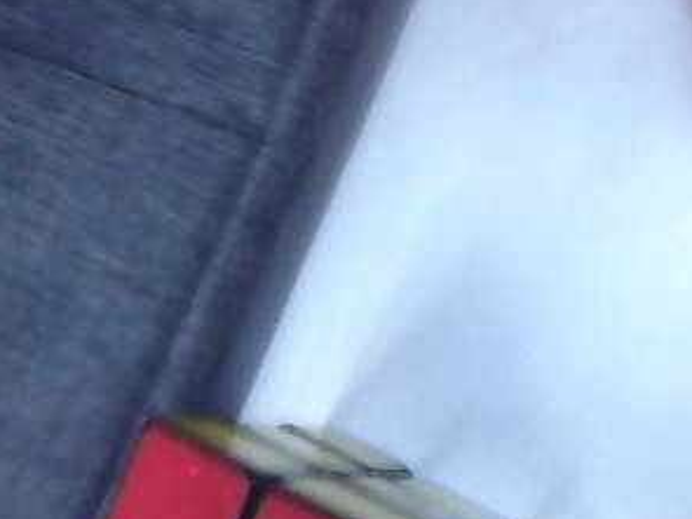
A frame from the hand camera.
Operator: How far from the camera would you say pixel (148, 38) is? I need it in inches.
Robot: around 7.6 inches
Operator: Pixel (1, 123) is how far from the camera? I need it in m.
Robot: around 0.200 meters
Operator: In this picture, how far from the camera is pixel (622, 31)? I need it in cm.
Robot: around 18.2 centimeters
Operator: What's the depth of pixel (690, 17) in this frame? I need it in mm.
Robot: around 179 millimeters
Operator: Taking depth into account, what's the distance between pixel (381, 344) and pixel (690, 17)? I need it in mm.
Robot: around 76 millimeters
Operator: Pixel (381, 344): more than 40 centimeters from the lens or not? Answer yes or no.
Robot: no
